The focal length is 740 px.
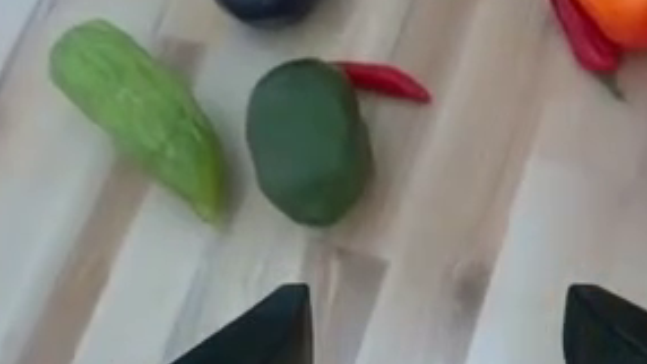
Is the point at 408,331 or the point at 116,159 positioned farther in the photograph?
the point at 116,159

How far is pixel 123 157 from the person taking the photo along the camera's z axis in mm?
381

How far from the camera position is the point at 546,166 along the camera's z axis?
0.303 meters

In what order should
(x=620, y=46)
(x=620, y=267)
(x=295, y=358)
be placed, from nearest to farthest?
(x=295, y=358), (x=620, y=267), (x=620, y=46)

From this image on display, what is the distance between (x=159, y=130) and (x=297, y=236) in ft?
0.253

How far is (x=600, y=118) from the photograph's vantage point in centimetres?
30.3

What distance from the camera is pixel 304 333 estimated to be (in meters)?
0.095

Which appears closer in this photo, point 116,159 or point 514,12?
point 514,12

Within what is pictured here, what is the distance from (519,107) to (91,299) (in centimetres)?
21.9

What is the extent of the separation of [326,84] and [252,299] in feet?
0.329

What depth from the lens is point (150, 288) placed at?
348 millimetres

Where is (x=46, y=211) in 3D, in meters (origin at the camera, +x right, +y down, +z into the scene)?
(-0.142, 0.015, 0.385)

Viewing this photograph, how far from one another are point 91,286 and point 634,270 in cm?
24.7

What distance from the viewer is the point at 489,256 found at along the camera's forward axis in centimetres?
29.7

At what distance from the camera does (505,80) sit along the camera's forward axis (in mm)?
324

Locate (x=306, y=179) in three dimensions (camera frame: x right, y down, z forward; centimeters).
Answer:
(-0.6, -0.1, 29.7)

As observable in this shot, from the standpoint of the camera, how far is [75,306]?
1.174 feet

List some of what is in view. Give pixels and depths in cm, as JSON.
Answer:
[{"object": "dark avocado", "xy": [308, 136], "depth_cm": 30.1}, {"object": "light green cucumber", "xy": [139, 114], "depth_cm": 33.6}]
